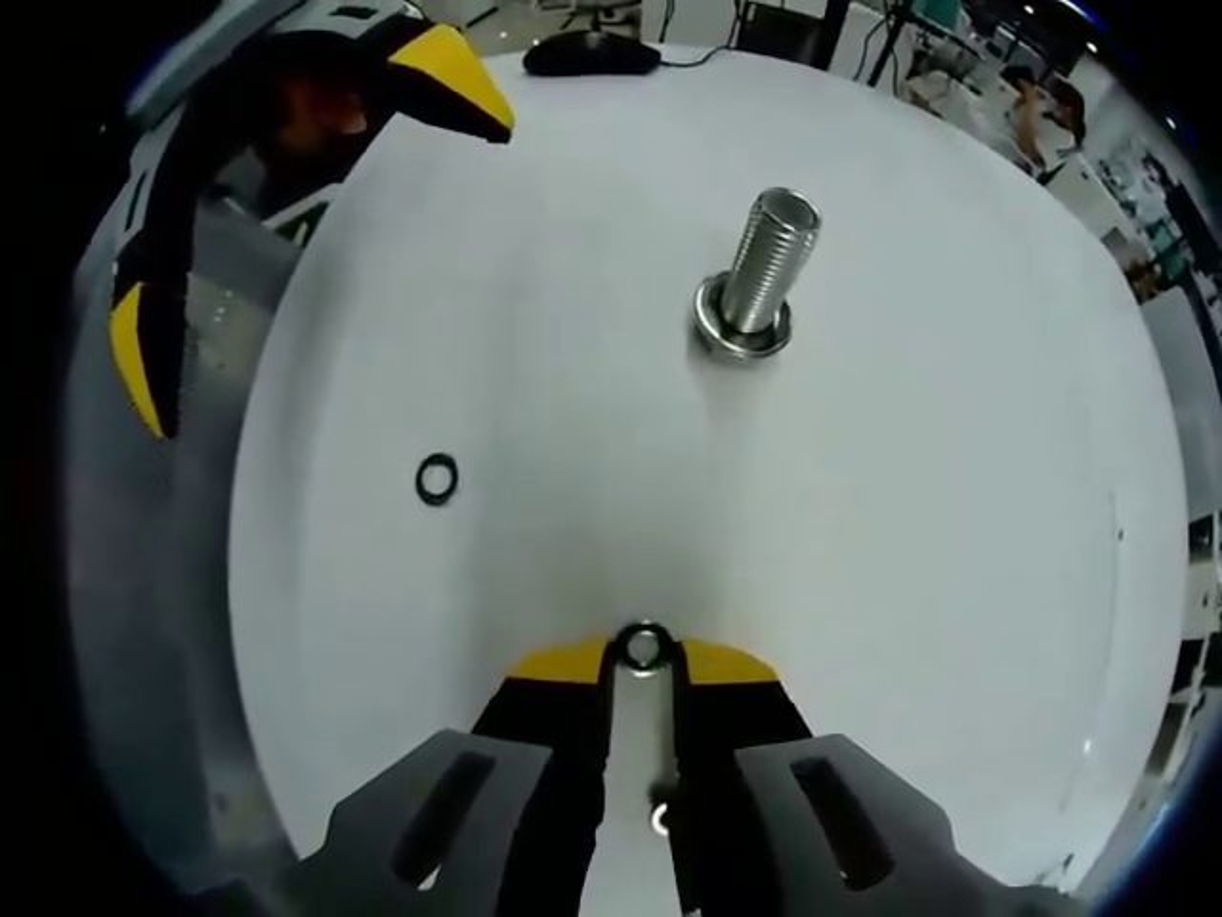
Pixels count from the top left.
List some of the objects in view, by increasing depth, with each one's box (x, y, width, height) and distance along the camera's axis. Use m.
1. silver metal bolt: [695, 187, 126, 170], 0.120 m
2. silver metal bolt: [624, 630, 39, 48], 0.122 m

